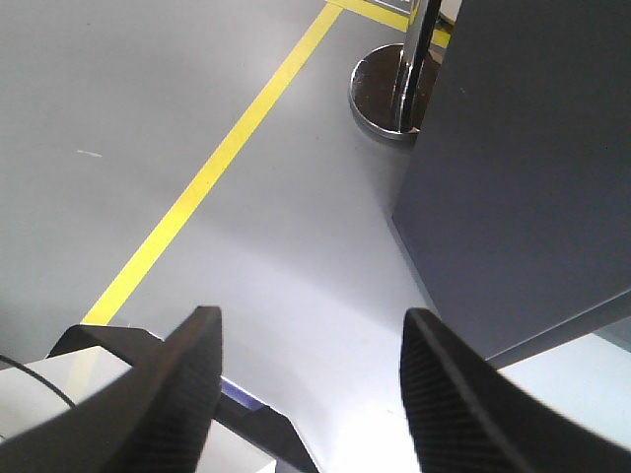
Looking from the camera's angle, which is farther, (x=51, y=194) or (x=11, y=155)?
(x=51, y=194)

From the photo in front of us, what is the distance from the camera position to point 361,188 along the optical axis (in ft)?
3.251

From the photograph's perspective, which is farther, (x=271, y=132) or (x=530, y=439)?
(x=271, y=132)

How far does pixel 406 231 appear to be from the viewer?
113.8cm

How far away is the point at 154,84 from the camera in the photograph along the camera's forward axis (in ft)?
3.593

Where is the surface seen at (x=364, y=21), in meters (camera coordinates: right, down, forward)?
(0.138, -0.608, 1.492)

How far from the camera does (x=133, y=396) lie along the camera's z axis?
7.7 centimetres

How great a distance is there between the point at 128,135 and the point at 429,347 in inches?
44.87

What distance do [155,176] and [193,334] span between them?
3.964ft

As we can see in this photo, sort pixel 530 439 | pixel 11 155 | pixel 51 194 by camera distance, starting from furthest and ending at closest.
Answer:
pixel 51 194, pixel 11 155, pixel 530 439

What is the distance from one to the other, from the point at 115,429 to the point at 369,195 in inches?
42.56

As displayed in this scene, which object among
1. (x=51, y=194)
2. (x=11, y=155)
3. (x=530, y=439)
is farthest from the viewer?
(x=51, y=194)

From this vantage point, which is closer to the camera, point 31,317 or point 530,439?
point 530,439

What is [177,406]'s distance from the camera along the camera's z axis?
84mm

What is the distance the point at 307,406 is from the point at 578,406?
20.62 inches

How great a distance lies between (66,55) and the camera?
1413 millimetres

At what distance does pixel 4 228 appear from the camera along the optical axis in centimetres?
80.5

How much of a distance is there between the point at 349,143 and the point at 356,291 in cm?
41.2

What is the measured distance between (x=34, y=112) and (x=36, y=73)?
6.49 inches

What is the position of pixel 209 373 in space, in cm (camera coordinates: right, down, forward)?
(-2.4, 3.4, 10.8)

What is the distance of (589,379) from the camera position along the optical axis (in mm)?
1006

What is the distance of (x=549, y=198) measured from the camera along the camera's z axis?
596mm

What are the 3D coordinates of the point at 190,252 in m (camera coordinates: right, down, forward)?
(-0.298, 0.075, 1.135)
